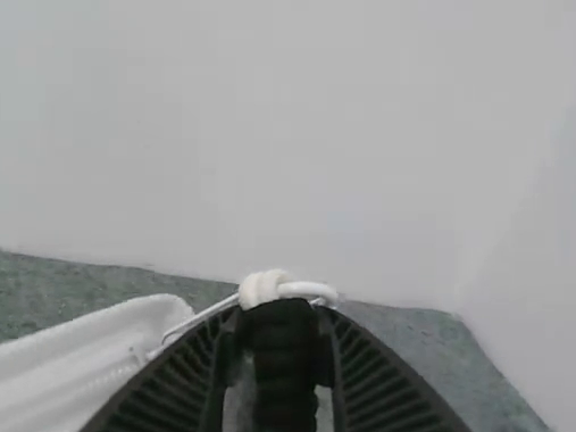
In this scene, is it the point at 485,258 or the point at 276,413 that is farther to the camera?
the point at 485,258

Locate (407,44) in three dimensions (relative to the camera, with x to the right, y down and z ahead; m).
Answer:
(0.115, -0.165, 0.486)

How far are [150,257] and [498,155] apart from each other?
0.39 m

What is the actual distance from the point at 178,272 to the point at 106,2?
253mm

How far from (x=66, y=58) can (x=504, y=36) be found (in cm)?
40.7

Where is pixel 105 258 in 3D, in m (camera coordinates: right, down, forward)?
(-0.174, 0.041, 0.504)

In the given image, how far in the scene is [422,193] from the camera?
1.865 ft

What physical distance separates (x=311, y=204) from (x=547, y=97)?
283 millimetres

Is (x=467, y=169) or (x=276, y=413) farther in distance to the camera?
(x=467, y=169)

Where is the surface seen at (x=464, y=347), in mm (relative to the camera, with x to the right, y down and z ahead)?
(194, 144, 555)

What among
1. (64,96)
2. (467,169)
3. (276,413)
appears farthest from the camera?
(467,169)

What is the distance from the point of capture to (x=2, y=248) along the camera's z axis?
0.47 metres

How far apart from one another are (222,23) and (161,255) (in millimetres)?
231

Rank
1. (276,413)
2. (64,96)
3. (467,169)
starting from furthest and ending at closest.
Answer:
(467,169) → (64,96) → (276,413)

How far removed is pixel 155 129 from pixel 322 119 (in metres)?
0.16

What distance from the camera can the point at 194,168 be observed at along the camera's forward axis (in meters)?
0.50

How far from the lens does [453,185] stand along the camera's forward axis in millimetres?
574

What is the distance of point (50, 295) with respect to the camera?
0.45 metres

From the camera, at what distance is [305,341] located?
116 mm

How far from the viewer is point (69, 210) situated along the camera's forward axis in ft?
1.60

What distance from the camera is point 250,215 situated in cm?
53.3

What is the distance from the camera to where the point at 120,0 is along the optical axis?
1.357 ft
